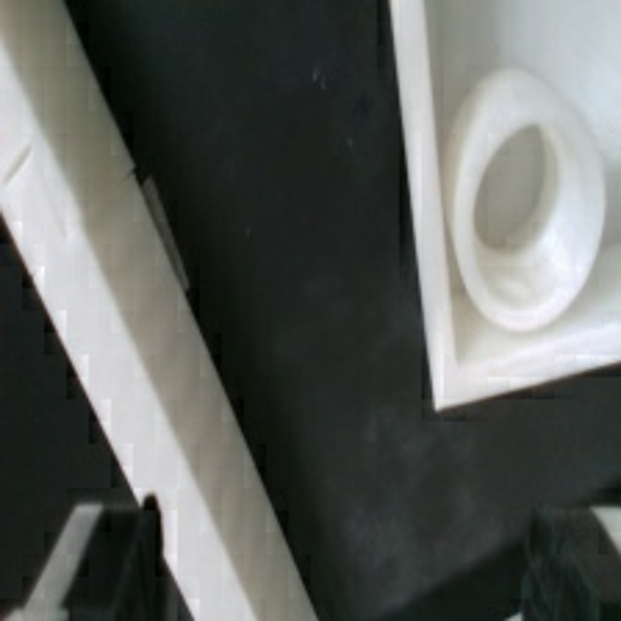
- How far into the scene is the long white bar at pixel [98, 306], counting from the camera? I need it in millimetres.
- About 126 millimetres
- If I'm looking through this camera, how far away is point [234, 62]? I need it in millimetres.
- About 130 millimetres
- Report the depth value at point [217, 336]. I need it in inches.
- About 6.0 inches
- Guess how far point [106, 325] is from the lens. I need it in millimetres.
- About 127 millimetres
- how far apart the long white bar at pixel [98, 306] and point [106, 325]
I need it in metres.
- About 0.004 metres
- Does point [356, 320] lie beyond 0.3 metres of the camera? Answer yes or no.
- No
